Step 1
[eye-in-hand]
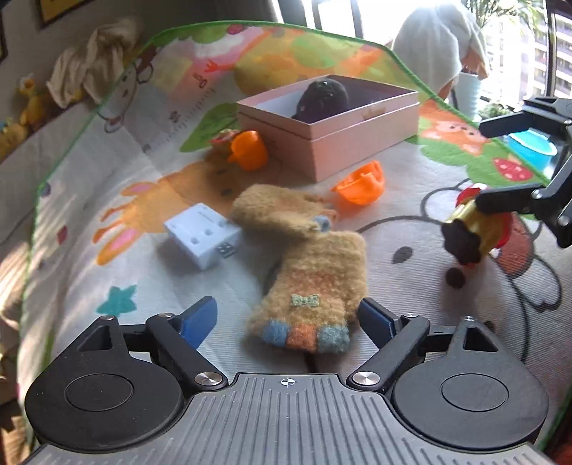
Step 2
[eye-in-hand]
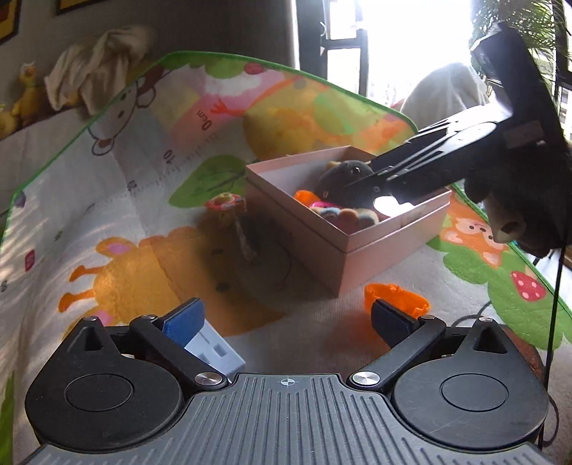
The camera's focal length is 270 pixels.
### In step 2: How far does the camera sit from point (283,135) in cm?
About 46.3 centimeters.

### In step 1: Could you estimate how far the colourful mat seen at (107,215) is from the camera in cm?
About 32.1 centimeters.

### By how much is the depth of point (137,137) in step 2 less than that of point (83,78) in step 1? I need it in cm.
17.4 centimeters.

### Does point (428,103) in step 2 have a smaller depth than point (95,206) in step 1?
No.

